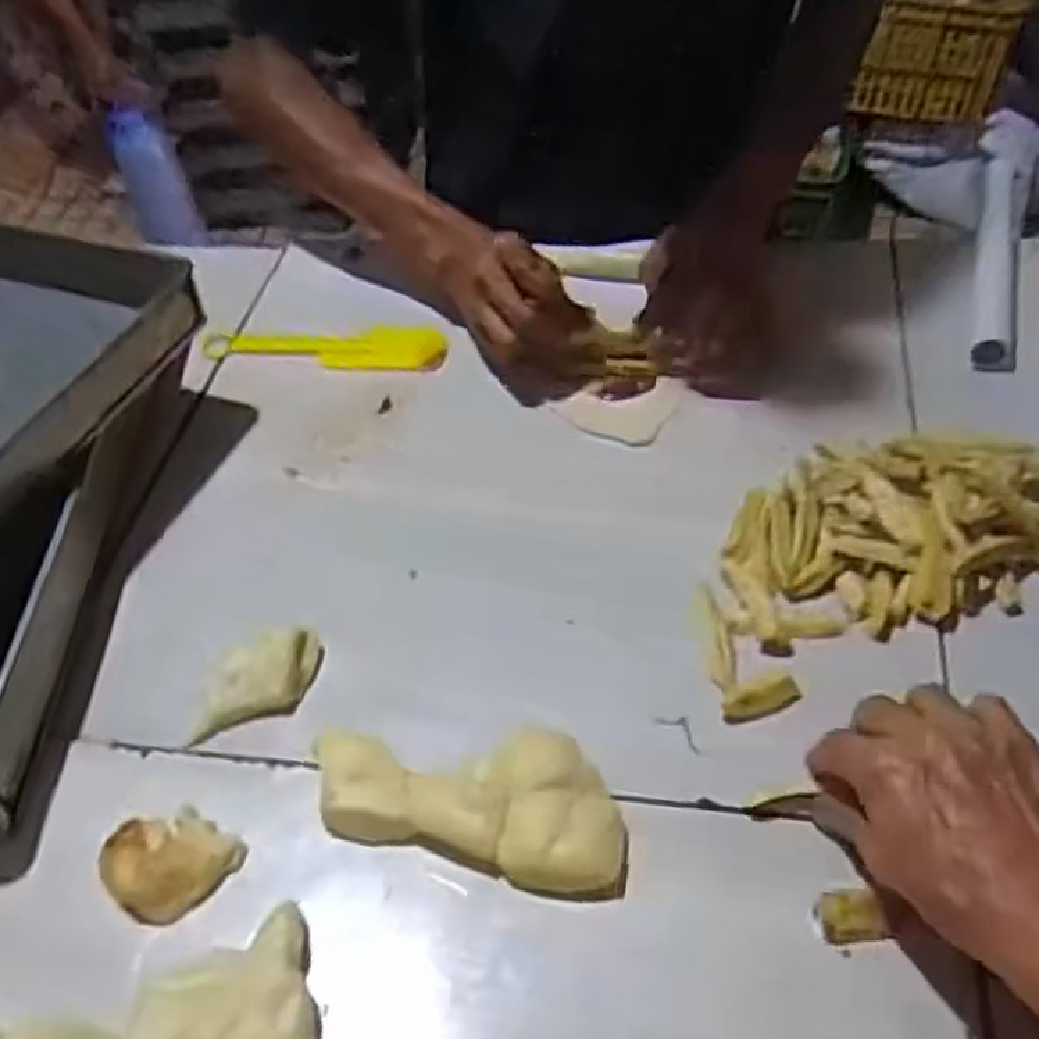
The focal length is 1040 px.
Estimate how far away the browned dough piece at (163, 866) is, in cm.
51.2
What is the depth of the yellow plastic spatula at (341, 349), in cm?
79.6
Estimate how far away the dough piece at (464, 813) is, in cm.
51.1
